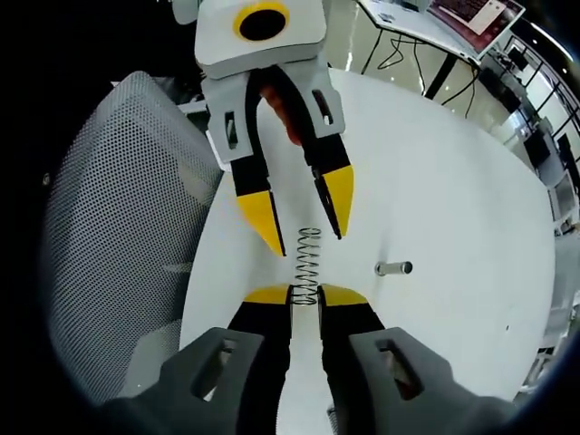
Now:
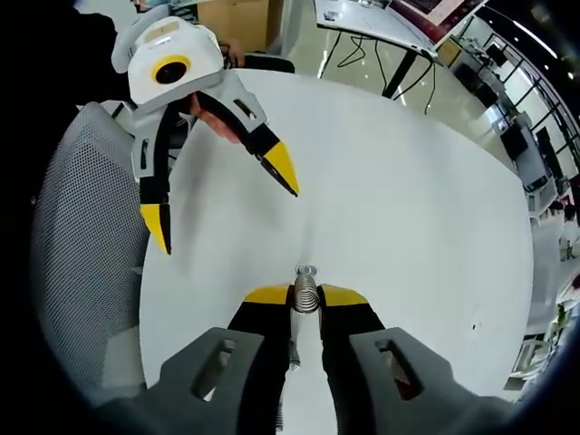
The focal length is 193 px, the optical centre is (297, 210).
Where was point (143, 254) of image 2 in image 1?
[193, 250]
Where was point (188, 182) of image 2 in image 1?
hidden
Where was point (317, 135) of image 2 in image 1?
[391, 136]
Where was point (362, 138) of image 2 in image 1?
[429, 143]
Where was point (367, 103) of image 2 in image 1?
[428, 109]
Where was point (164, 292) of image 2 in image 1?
[224, 295]
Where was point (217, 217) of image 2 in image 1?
[296, 213]
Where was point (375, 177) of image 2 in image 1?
[443, 183]
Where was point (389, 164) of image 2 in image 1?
[453, 172]
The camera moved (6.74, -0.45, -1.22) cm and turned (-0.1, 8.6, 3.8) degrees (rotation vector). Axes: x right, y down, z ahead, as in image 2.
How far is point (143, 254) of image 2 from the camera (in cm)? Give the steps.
Same point in image 1: (193, 250)
Lens distortion: too large to triangulate
Depth by eye: about 22.1 cm
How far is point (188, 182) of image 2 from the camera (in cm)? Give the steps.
Same point in image 1: hidden, so can't triangulate
Depth by eye: about 24.1 cm
